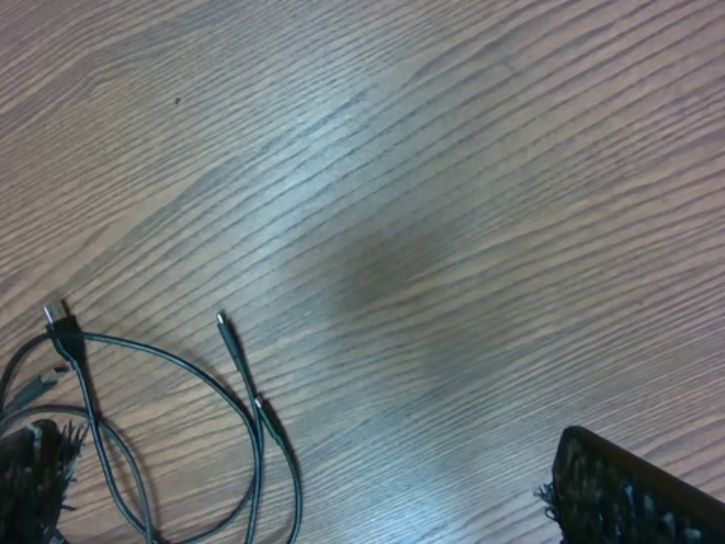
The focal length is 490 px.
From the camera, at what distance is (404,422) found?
33.2cm

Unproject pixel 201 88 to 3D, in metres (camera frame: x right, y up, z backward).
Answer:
(-0.103, 0.117, -0.303)

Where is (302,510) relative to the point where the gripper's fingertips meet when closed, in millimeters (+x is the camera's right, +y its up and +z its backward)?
(-33, -131, -244)

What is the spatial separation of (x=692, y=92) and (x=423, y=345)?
0.730 feet

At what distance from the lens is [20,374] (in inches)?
12.71

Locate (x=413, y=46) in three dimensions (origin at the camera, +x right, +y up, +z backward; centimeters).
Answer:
(3.0, 13.9, -30.3)

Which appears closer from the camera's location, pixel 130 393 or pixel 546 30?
pixel 546 30

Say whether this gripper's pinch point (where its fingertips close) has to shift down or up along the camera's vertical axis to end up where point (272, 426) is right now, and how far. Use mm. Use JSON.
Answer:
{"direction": "down", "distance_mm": 71}

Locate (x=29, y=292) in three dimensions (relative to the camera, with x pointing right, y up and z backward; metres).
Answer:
(-0.229, -0.014, -0.316)

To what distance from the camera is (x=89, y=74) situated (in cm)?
30.0

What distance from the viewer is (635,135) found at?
1.025 ft

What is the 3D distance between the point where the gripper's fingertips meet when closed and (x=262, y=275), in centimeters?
23.3

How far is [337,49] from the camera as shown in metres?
0.302

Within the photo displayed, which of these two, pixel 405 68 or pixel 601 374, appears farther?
pixel 601 374

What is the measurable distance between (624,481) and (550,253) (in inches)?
10.08

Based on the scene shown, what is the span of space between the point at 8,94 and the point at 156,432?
9.76 inches

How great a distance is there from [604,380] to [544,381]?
0.038 meters

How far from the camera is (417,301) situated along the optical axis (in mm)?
322

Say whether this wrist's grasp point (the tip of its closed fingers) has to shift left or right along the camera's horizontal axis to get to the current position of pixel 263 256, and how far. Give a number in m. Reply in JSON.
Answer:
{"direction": "left", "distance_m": 0.056}

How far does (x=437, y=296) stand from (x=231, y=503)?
203mm

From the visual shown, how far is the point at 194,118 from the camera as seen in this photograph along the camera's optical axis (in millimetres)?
305

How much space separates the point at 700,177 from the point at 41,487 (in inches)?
14.36

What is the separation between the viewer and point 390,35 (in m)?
0.302

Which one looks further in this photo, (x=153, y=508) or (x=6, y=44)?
(x=153, y=508)

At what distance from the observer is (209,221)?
0.313 metres
